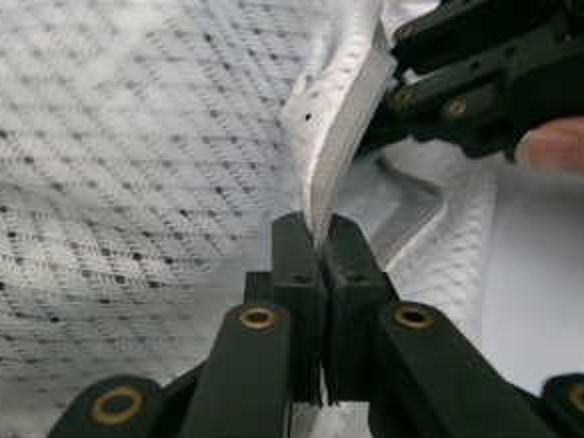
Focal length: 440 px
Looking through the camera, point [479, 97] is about 136 millimetres away.
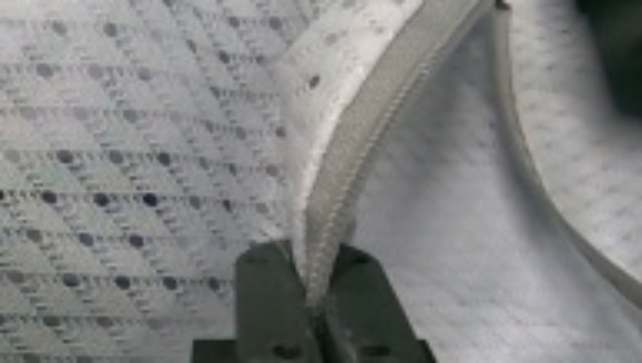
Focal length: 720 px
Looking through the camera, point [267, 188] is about 109 millimetres away.
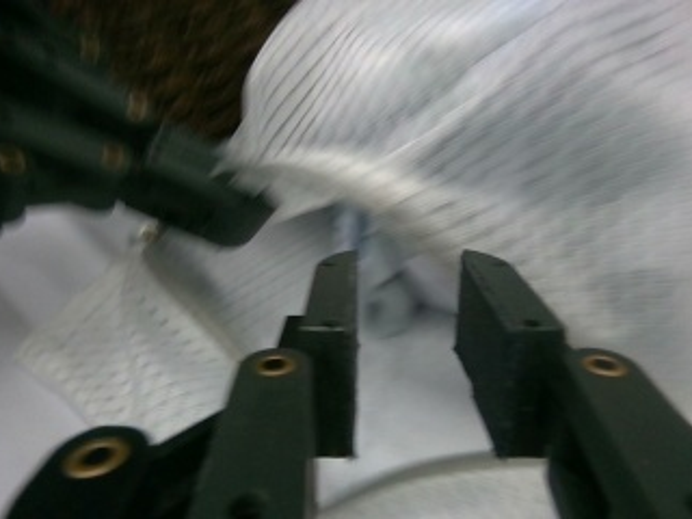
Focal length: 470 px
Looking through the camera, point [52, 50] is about 131 millimetres away.
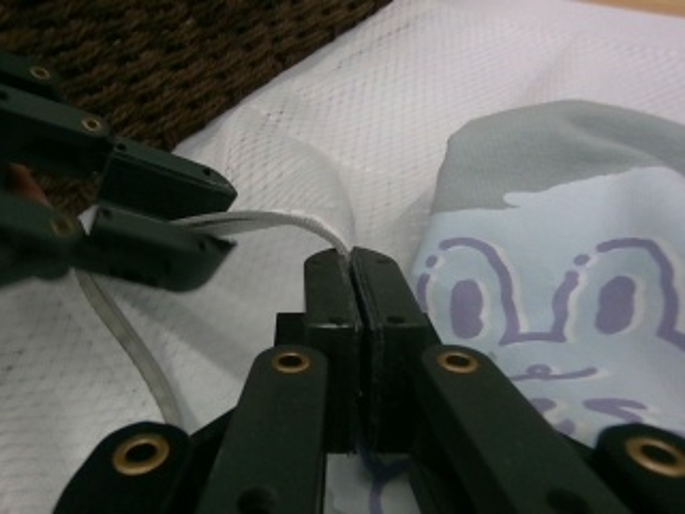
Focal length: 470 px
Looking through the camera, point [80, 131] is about 131 millimetres away.
